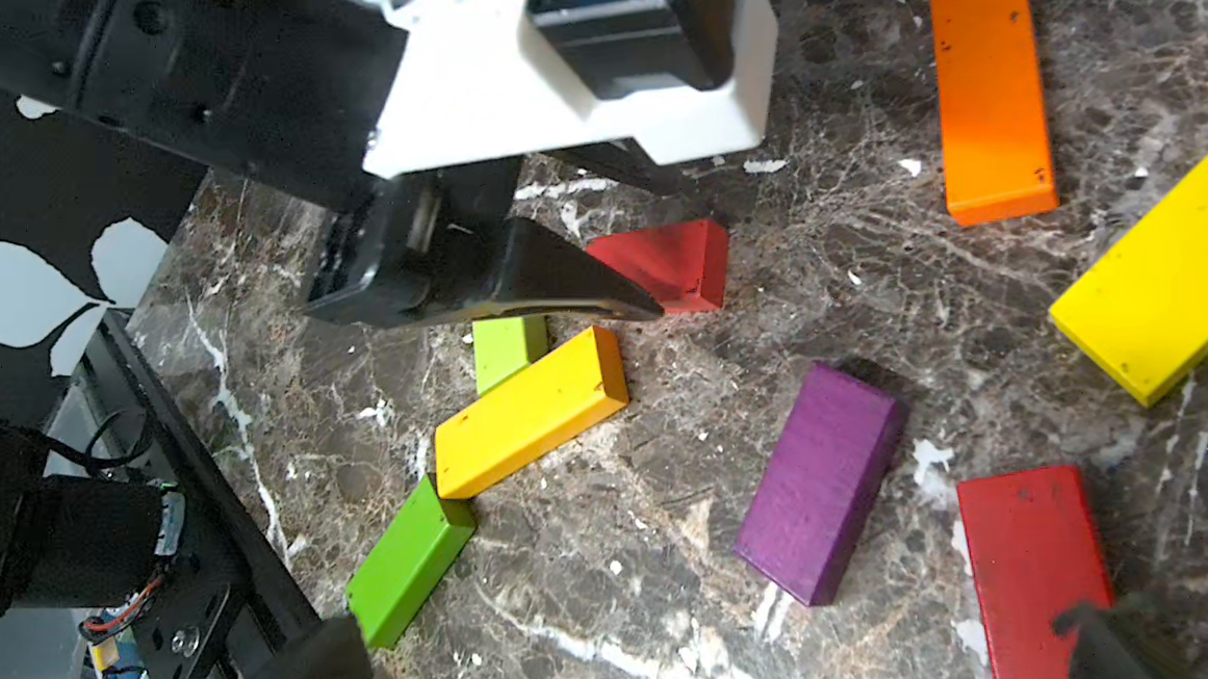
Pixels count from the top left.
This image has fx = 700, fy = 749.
The real-world width of the purple block located at [841, 435] is close to 1.2 inches.
Straight-line distance, the purple block located at [841, 435] to the orange block located at [986, 54]: 4.6 inches.
Comparing how far the red block located at [1028, 526] and the orange block located at [986, 54] are from the camera, the nearer is the red block.
The estimated depth of the purple block located at [841, 435] from the camera is 7.9 inches.
